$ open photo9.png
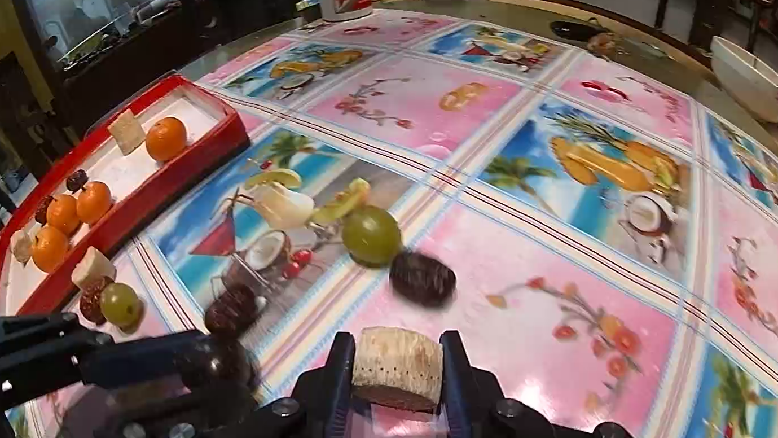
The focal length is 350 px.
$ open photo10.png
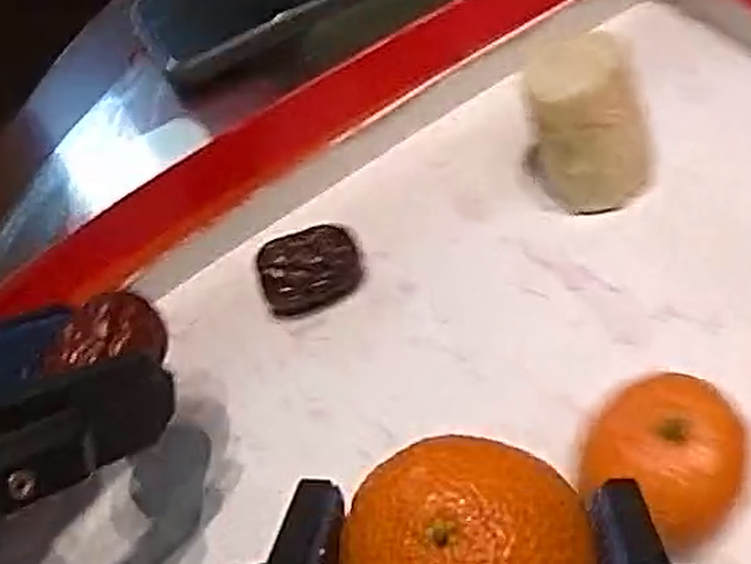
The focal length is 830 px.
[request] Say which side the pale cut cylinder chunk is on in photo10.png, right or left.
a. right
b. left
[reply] a.
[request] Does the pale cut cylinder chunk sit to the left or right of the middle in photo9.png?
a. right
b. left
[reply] b.
